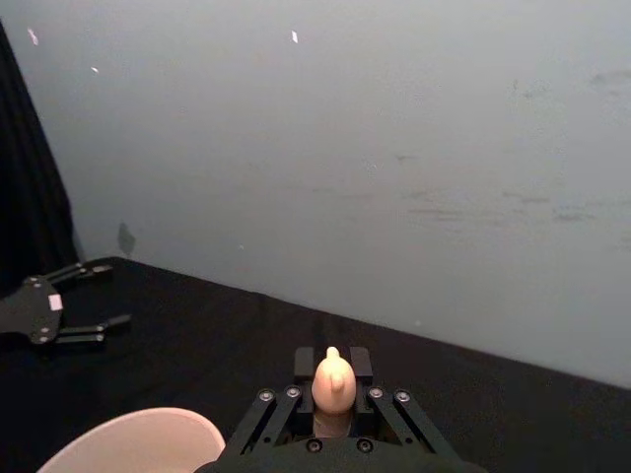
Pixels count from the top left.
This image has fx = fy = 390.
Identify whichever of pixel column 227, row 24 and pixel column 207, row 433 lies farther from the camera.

pixel column 227, row 24

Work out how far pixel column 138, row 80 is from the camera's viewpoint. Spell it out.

sixty-two centimetres

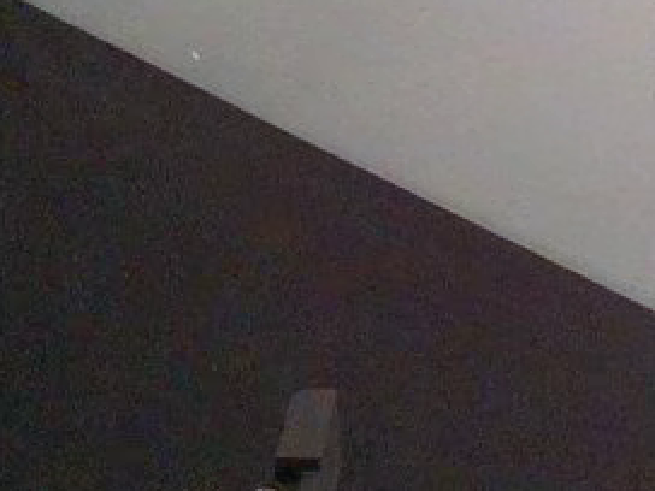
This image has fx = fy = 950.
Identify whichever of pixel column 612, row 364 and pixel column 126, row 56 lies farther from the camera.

pixel column 126, row 56

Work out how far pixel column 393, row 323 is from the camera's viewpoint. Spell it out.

thirty-nine centimetres

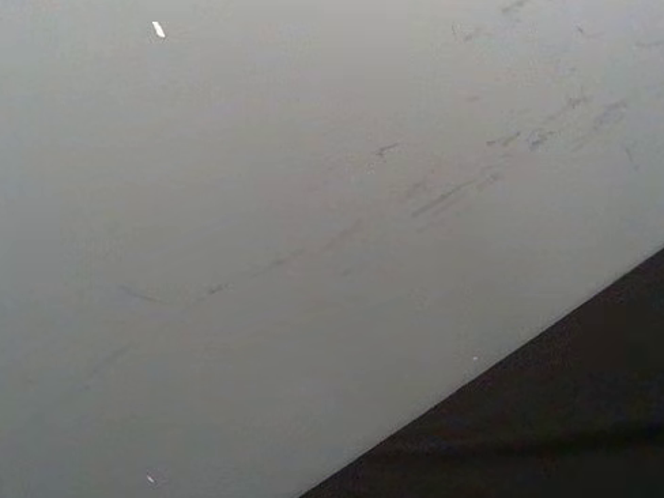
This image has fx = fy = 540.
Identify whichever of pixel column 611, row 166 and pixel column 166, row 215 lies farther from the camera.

pixel column 611, row 166

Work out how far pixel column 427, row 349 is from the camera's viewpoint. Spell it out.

thirty-one centimetres

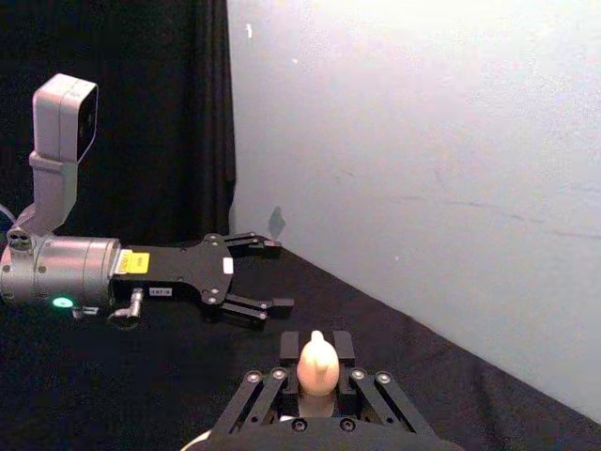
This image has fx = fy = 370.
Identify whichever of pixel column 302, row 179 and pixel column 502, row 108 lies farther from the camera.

pixel column 302, row 179

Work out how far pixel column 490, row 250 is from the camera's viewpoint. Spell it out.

forty-three centimetres

